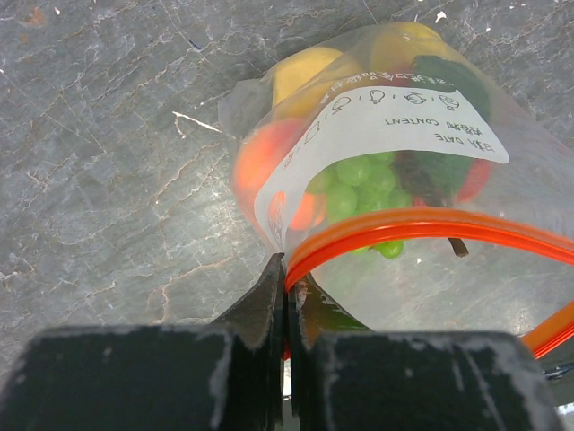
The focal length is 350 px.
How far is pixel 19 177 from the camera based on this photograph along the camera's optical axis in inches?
12.82

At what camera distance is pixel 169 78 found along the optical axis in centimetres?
31.0

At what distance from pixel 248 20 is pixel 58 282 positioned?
1.036 ft

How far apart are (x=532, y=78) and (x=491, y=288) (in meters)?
0.216

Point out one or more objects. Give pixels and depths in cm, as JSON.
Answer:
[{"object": "yellow fruit", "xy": [301, 71], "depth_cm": 26.0}]

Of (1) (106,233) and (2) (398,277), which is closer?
(1) (106,233)

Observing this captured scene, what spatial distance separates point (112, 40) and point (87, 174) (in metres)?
0.122

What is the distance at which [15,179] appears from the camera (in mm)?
326

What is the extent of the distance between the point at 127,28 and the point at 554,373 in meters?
0.583

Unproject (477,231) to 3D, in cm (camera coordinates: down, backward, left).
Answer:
(0.4, -9.6, -5.1)

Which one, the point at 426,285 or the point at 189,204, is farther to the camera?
the point at 426,285

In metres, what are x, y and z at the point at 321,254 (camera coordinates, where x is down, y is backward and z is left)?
(0.012, -0.106, -0.009)

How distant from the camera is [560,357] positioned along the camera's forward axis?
40.7cm

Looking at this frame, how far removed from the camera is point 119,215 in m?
0.339

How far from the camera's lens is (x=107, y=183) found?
0.331m

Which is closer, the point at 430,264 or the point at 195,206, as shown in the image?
the point at 195,206

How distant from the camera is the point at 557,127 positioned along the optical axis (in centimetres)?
33.9

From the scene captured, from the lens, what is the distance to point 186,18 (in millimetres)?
298
